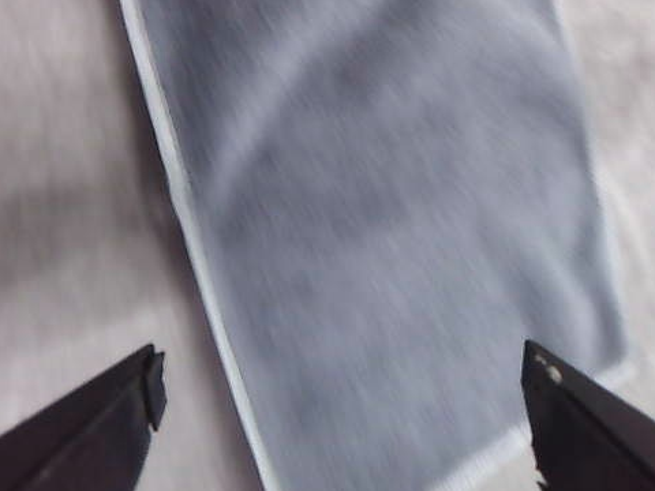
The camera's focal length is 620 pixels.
point (x=47, y=394)/the cloth at (x=365, y=190) farther from lens: cloth at (x=365, y=190)
point (x=430, y=437) distance to camera (millimetres): 243
distance from camera to point (x=213, y=34) (millimetres): 206
